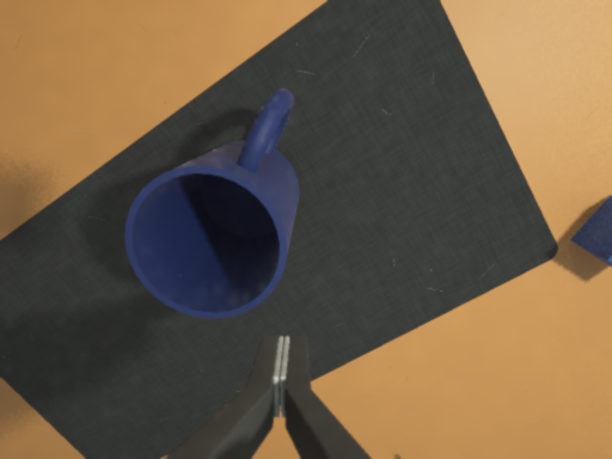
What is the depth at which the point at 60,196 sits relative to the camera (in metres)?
0.27

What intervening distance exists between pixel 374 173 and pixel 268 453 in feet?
0.84

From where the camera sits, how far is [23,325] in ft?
0.99

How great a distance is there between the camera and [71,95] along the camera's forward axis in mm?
246

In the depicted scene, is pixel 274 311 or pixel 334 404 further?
pixel 334 404

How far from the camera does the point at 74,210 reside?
0.27 meters

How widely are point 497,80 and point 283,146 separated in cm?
13.7

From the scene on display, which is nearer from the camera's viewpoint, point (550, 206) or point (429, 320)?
point (550, 206)

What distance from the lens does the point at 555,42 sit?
0.745ft

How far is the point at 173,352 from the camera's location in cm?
30.4

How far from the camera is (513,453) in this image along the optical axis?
12.81 inches

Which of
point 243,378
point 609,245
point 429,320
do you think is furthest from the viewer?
point 243,378

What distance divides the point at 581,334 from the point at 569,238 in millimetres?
79

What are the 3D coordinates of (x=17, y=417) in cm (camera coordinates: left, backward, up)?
(24.7, -33.1, -16.1)

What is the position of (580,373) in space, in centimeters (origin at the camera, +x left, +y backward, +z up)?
(-21.1, -29.8, -11.1)

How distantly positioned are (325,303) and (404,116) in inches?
5.53

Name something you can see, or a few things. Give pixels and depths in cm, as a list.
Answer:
- mug (219, 222): 26.5 cm

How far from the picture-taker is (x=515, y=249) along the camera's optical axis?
0.878 ft
